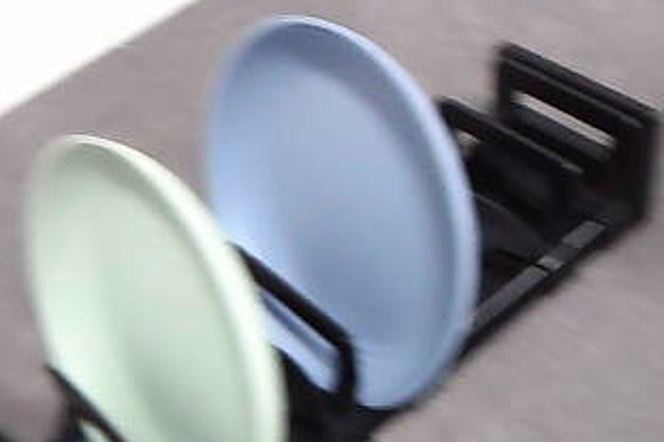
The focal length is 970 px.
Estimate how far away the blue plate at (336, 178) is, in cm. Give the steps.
Actual size ~ 19.2 cm
Edge pixels: (234, 50), (464, 336)
Size in pixels = sqrt((464 - 234)**2 + (336 - 50)**2) = 367 px
Depth = focal length * actual size / size in pixels = 970 * 19.2 / 367 = 50.7 cm
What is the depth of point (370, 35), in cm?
76.0
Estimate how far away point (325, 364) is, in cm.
52.6
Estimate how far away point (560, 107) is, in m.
0.571
